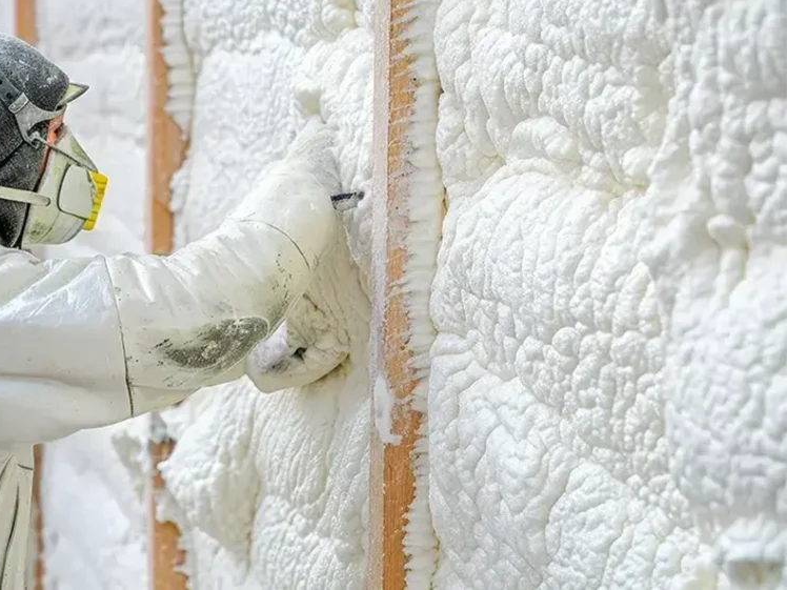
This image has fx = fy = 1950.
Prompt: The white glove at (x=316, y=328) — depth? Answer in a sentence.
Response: The white glove at (x=316, y=328) appears at a camera distance of 2.22 m.

